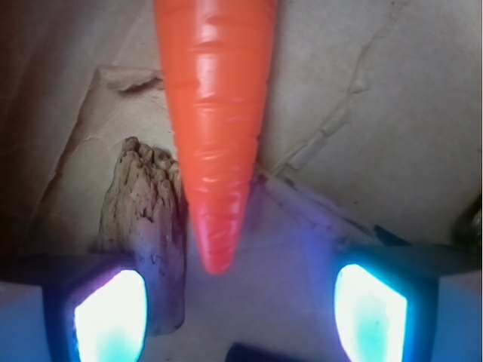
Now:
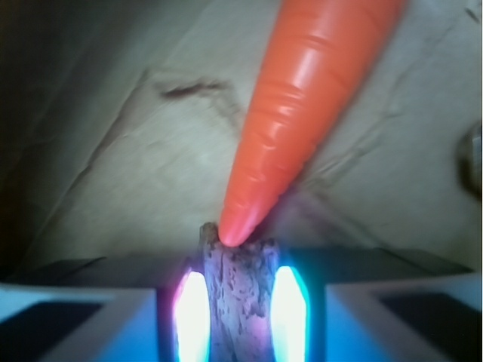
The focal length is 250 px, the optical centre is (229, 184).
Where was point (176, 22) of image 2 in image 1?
[123, 10]
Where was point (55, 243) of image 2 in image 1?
[40, 250]
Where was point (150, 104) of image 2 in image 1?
[108, 102]
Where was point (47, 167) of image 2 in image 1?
[18, 179]
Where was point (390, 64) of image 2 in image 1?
[353, 35]
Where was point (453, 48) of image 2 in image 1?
[421, 12]
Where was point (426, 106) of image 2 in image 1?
[393, 78]
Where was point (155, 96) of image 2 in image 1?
[112, 95]
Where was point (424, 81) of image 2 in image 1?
[390, 51]
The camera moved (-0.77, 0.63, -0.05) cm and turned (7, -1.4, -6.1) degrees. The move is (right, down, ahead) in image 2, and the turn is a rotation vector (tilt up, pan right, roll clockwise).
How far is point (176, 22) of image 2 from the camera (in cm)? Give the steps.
Match in image 1: (123, 10)
Lens distortion: too large to triangulate
Depth by eye: about 7.7 cm
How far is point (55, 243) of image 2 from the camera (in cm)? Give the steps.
Match in image 1: (40, 250)
Lens distortion: too large to triangulate
Depth by eye: about 8.7 cm
